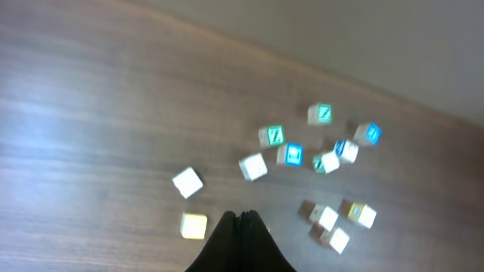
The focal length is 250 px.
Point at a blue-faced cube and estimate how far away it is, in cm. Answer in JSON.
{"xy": [368, 131], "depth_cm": 45.8}
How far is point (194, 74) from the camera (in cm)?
39.9
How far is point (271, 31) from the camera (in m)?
0.396
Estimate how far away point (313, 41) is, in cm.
40.5
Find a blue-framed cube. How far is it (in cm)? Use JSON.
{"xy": [291, 150], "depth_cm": 40.1}
